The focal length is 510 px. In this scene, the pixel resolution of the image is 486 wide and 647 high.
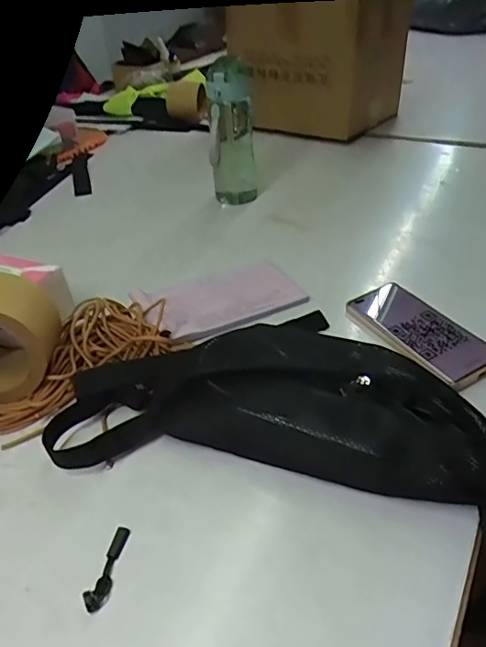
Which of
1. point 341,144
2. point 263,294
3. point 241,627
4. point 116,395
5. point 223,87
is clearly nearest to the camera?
point 241,627

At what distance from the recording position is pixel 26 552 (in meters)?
0.388

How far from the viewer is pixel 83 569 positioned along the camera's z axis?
374mm

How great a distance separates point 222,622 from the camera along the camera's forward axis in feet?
1.125

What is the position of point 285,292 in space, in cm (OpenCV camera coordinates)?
(5.2, -3.8, 63.0)

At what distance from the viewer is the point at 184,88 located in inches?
43.26

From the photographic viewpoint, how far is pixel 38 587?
36.6cm

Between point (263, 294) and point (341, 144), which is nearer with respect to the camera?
point (263, 294)

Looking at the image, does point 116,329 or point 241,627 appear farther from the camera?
point 116,329

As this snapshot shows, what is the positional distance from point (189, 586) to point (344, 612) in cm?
10.8

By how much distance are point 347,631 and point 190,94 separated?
104.5 centimetres

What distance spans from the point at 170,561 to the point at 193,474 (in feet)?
0.243

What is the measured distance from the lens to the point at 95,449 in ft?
1.428

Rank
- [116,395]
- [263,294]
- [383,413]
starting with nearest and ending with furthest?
[383,413] → [116,395] → [263,294]

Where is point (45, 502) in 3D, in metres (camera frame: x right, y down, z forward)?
(-0.163, 0.147, 0.421)

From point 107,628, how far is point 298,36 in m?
0.979

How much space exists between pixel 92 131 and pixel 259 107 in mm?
372

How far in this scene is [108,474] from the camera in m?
0.438

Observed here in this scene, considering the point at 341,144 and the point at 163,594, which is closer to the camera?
the point at 163,594

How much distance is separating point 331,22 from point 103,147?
526 millimetres

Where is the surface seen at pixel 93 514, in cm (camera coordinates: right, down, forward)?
(-11.9, 15.3, 41.0)

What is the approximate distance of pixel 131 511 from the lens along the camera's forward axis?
409mm

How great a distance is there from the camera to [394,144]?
1014mm
